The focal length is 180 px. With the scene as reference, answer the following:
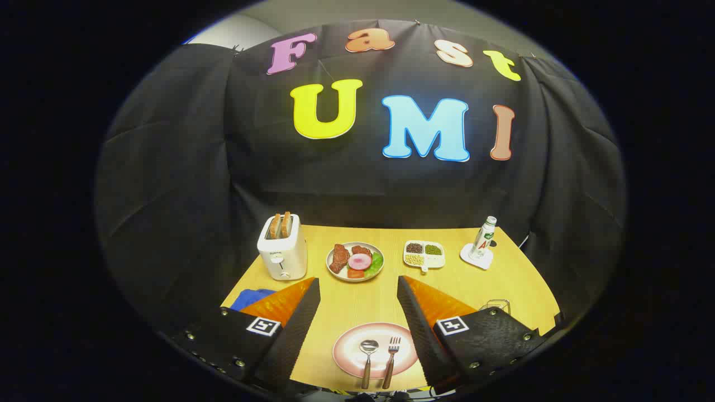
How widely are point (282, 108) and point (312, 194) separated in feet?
1.476

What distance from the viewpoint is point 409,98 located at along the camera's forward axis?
21.74 inches

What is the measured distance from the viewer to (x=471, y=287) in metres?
0.452

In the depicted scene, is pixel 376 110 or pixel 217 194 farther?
pixel 217 194

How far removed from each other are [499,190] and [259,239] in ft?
3.361

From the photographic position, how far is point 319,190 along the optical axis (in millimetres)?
745

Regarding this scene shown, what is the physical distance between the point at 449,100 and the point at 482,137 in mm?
235

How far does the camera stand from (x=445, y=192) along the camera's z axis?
72.9cm

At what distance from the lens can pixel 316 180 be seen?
2.381 ft

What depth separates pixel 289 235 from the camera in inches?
19.27

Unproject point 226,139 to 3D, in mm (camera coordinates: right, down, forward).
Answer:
(-664, -359, 630)

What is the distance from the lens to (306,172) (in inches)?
27.98

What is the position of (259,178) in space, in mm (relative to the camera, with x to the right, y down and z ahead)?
(-477, -136, 727)

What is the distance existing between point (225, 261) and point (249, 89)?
0.975 metres

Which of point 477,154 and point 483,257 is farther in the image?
point 477,154

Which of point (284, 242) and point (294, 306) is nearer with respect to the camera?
point (294, 306)

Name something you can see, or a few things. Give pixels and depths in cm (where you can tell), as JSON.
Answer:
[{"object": "pink plate", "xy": [349, 349]}, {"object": "fork", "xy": [392, 350]}, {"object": "blue cloth", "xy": [248, 297], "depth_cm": 35.1}, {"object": "small white tray", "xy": [424, 254], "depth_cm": 61.9}, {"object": "bench", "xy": [491, 284], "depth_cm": 44.1}, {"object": "wire cutlery holder", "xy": [497, 305]}]

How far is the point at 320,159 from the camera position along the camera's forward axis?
0.684 meters
